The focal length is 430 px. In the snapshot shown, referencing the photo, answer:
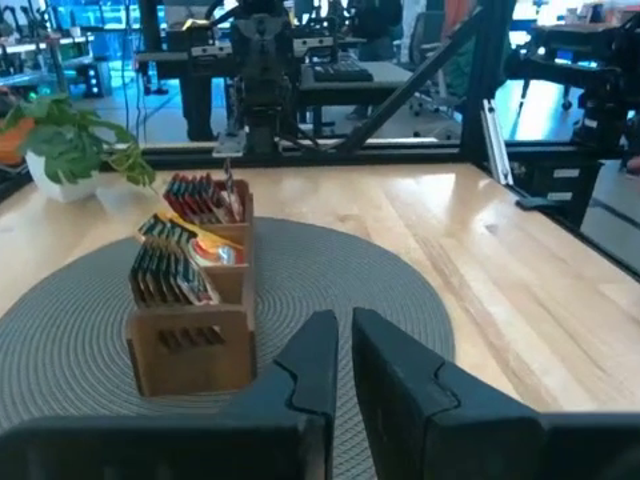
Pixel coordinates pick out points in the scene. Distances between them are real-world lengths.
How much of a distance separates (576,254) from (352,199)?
0.270 meters

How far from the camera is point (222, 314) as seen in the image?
0.262 meters

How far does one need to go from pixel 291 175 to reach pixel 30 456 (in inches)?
25.80

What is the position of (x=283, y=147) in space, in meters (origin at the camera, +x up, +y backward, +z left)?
(0.160, -0.747, 0.064)

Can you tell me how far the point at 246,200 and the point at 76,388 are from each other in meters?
0.238

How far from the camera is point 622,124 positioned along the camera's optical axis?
79.9 cm

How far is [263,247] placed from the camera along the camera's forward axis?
465 mm

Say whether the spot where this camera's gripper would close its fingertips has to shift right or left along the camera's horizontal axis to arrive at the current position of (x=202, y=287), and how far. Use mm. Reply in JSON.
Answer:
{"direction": "left", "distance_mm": 86}

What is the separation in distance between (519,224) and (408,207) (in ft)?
0.433

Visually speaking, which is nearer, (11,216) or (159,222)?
(159,222)

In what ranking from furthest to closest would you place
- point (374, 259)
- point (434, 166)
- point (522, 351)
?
point (434, 166), point (374, 259), point (522, 351)

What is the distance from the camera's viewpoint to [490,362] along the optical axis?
321 millimetres

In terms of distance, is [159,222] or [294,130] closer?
[159,222]

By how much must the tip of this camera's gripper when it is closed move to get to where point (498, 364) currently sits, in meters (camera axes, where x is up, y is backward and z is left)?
(-0.071, -0.209, -0.124)

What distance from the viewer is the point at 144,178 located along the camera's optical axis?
59.0 centimetres

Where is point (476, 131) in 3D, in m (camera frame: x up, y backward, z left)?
(0.185, -0.750, -0.266)

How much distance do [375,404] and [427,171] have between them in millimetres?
657

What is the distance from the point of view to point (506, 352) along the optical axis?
33.0 cm

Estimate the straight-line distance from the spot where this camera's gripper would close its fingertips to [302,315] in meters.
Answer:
0.257

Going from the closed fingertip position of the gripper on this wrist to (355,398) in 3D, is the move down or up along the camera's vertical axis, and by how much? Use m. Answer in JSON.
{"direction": "down", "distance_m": 0.085}

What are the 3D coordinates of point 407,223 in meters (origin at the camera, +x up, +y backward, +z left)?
(0.020, -0.524, -0.104)

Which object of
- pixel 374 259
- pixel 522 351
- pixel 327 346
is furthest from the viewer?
pixel 374 259

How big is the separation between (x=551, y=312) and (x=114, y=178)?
0.608m

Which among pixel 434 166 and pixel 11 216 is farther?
pixel 434 166

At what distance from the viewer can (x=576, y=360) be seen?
0.324 m

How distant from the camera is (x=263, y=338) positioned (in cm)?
33.6

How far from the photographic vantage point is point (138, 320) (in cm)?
25.5
